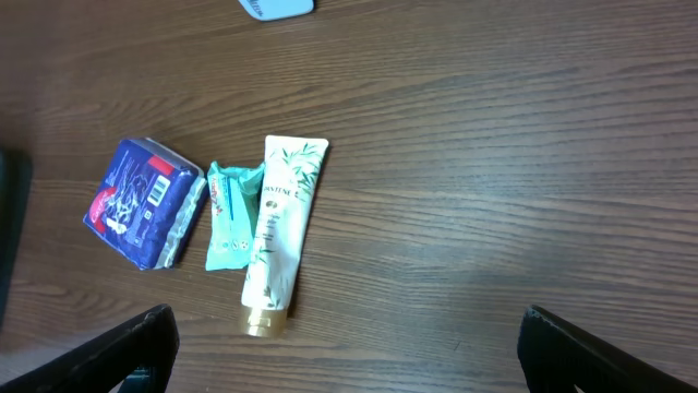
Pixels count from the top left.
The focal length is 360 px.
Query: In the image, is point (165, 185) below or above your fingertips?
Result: above
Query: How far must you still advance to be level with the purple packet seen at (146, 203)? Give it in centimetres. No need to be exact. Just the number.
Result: 29
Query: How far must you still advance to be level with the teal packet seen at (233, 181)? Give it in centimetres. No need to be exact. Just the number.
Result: 29
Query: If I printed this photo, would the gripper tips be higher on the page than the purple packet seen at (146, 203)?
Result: no
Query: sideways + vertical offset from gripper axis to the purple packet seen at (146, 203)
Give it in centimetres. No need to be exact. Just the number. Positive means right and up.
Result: (-23, -11)
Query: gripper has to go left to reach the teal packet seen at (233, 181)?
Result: yes
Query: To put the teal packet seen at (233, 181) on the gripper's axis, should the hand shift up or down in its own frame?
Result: down
